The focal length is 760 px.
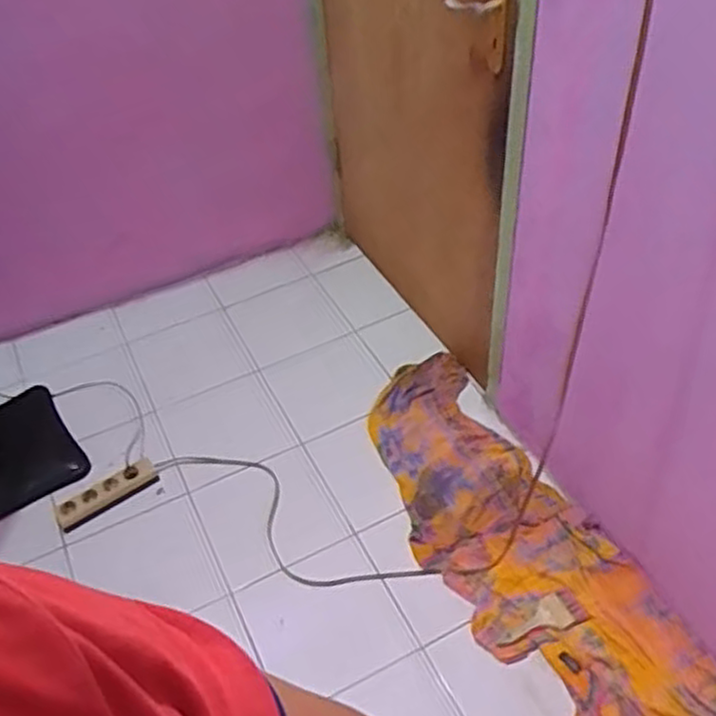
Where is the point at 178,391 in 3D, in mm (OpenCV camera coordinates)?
(-484, 91, 2040)

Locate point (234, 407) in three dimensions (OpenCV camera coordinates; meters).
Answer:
(-0.327, 0.132, 2.003)

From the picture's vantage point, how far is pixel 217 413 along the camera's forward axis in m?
1.987

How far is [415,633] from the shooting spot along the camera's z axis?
1518 millimetres

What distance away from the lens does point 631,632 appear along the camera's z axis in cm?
147.3

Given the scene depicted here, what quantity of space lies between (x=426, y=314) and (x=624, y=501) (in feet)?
2.744

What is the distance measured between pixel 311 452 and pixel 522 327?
59.4cm

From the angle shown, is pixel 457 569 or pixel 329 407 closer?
pixel 457 569

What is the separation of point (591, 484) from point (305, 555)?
64.2 centimetres

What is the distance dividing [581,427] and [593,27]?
0.839 metres

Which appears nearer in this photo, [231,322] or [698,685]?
[698,685]

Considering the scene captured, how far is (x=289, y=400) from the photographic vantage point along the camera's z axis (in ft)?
6.555

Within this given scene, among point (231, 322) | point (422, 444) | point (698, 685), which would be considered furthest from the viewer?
point (231, 322)

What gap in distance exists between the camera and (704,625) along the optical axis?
4.892 ft

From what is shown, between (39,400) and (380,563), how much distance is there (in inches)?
39.93

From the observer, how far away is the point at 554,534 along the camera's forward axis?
162.1cm

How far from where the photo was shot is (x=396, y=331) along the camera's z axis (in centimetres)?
214.6

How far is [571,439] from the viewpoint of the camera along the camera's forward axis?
1655 mm

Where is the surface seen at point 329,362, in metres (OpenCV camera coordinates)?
(-0.077, 0.012, 2.073)

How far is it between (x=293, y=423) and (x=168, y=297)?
60.0 centimetres

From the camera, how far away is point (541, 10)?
1.184 m

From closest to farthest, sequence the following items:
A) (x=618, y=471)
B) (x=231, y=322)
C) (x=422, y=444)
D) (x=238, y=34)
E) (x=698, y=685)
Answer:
(x=238, y=34), (x=698, y=685), (x=618, y=471), (x=422, y=444), (x=231, y=322)
